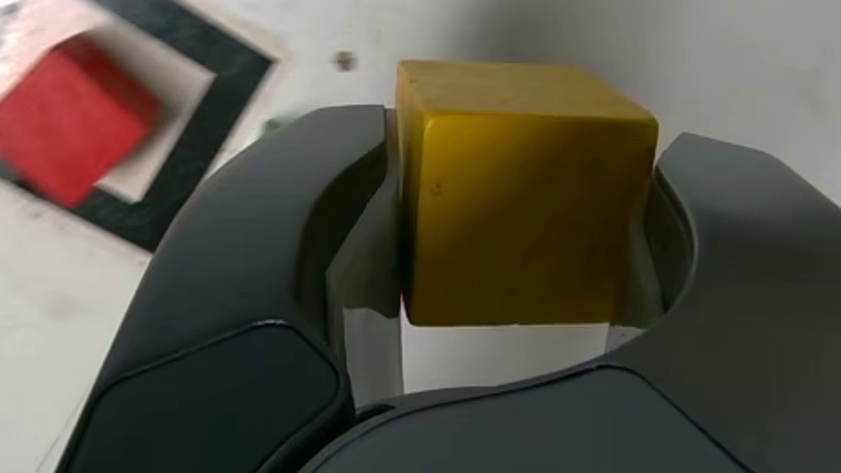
<question>Is the breadth of the red cube at column 60, row 118 smaller than 0.06 m? Reply YES or NO.</question>
<answer>YES</answer>
<question>Sanity check: how long is the red cube at column 60, row 118 really, in m?</question>
<answer>0.057 m</answer>
<question>Identify the one closer to the camera: the red cube at column 60, row 118 or the yellow cube at column 522, row 192.</question>
<answer>the yellow cube</answer>
